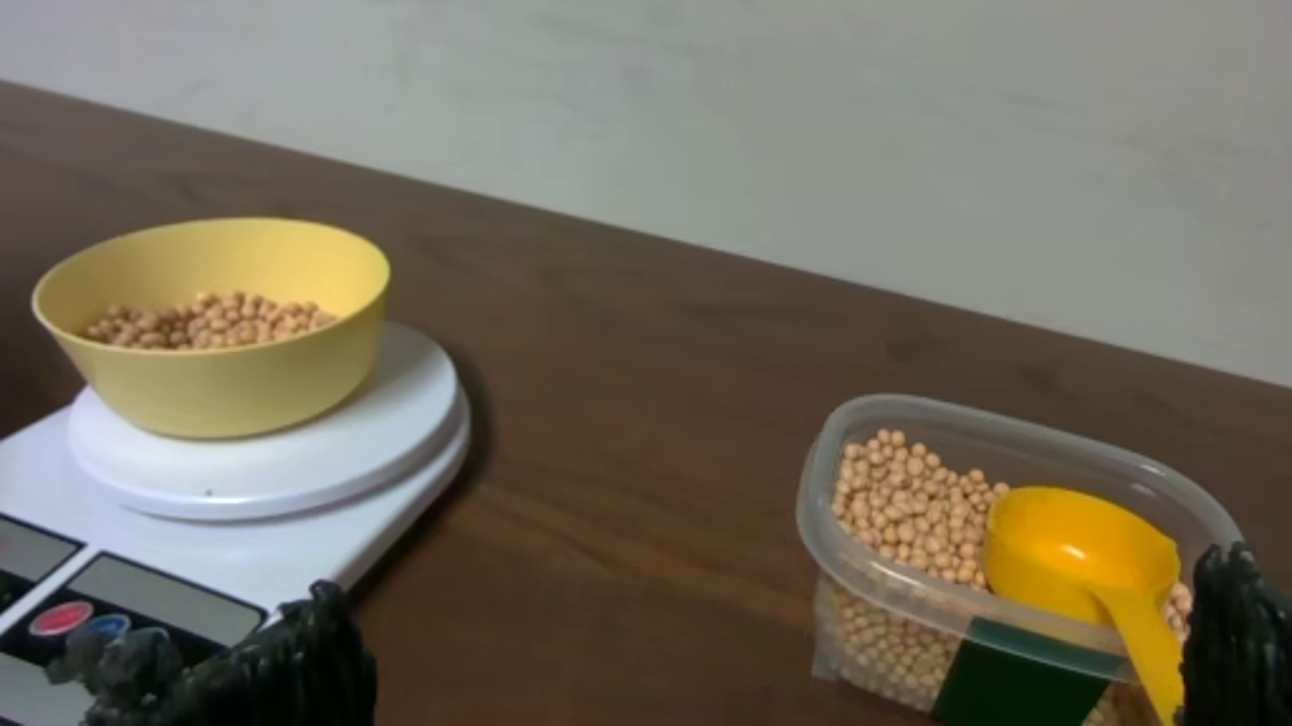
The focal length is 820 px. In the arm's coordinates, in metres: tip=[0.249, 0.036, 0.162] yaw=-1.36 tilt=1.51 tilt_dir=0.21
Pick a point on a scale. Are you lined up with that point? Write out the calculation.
Scale: pixel (132, 527)
Going straight down, the gripper lands: below the picture
Gap right in the picture ≈ -0.203 m
Gap up in the picture ≈ 0.159 m
Picture right, in the arm's axes = (cos(yaw), sin(yaw)) = (cos(-1.36), sin(-1.36)) = (0.209, -0.978)
Picture up, in the arm's axes = (-sin(yaw), cos(yaw)) = (0.978, 0.209)
Move = gap right × picture right + gap up × picture up = -0.203 × (0.209, -0.978) + 0.159 × (0.978, 0.209) = (0.113, 0.232) m
Target = tip + move = (0.249, 0.036) + (0.113, 0.232) = (0.362, 0.268) m
Distance to move = √(0.113² + 0.232²) = 0.258 m
Lined up (within 0.02 m)? 0.258 ≥ 0.02, so no
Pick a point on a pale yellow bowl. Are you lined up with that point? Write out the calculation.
Pale yellow bowl: pixel (243, 388)
Going straight down, the gripper lands: below the picture
Gap right in the picture ≈ -0.167 m
Gap up in the picture ≈ 0.178 m
Picture right, in the arm's axes = (cos(yaw), sin(yaw)) = (cos(-1.36), sin(-1.36)) = (0.209, -0.978)
Picture up, in the arm's axes = (-sin(yaw), cos(yaw)) = (0.978, 0.209)
Move = gap right × picture right + gap up × picture up = -0.167 × (0.209, -0.978) + 0.178 × (0.978, 0.209) = (0.139, 0.201) m
Target = tip + move = (0.249, 0.036) + (0.139, 0.201) = (0.388, 0.237) m
Distance to move = √(0.139² + 0.201²) = 0.244 m
Lined up (within 0.02 m)? 0.244 ≥ 0.02, so no
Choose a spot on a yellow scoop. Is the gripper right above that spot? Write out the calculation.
Yellow scoop: pixel (1080, 562)
Going straight down, the gripper lands: below the picture
Gap right in the picture ≈ 0.125 m
Gap up in the picture ≈ 0.147 m
Picture right, in the arm's axes = (cos(yaw), sin(yaw)) = (cos(-1.36), sin(-1.36)) = (0.209, -0.978)
Picture up, in the arm's axes = (-sin(yaw), cos(yaw)) = (0.978, 0.209)
Move = gap right × picture right + gap up × picture up = 0.125 × (0.209, -0.978) + 0.147 × (0.978, 0.209) = (0.170, -0.092) m
Target = tip + move = (0.249, 0.036) + (0.170, -0.092) = (0.419, -0.056) m
Distance to move = √(0.170² + (-0.092)²) = 0.193 m
Lined up (within 0.02 m)? 0.193 ≥ 0.02, so no
